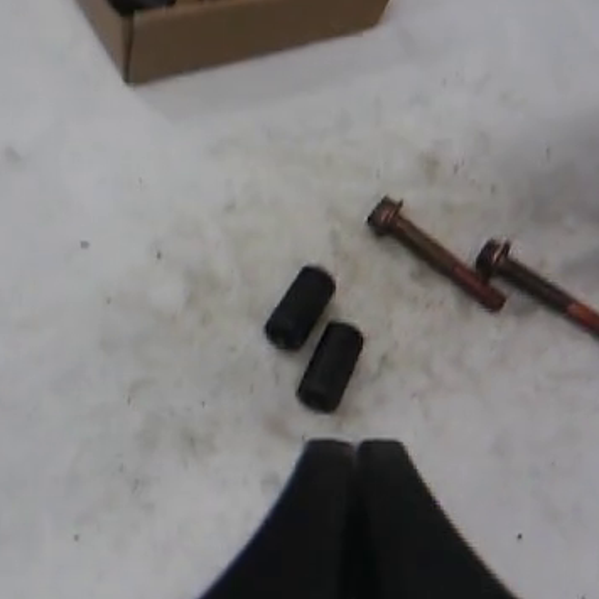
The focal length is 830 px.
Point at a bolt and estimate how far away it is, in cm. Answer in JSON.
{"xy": [387, 221], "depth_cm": 38.0}
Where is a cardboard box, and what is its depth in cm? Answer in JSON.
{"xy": [277, 7], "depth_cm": 40.7}
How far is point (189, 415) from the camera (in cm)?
31.9
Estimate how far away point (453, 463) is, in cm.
33.7
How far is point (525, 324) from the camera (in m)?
0.38
